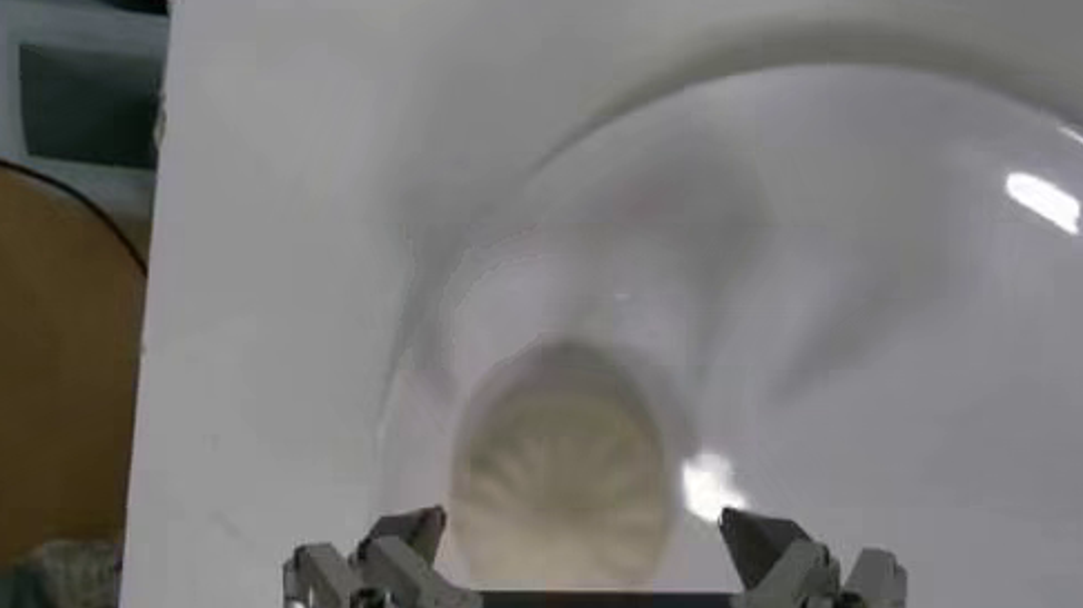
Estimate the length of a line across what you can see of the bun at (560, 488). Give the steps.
Actual size ~ 7.8 cm
Opposite edges: (453, 488), (665, 488)
Size in the image = 665 - 453 = 212 px
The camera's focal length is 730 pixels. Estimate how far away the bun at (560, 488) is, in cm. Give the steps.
Distance from the camera = focal length * actual size / size in the image = 730 * 7.8 / 212 = 26.9 cm
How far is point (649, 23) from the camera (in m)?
0.260
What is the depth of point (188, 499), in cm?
29.1
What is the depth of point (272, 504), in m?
0.288
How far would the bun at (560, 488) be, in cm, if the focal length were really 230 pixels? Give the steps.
Distance from the camera = focal length * actual size / size in the image = 230 * 7.8 / 212 = 8.5 cm
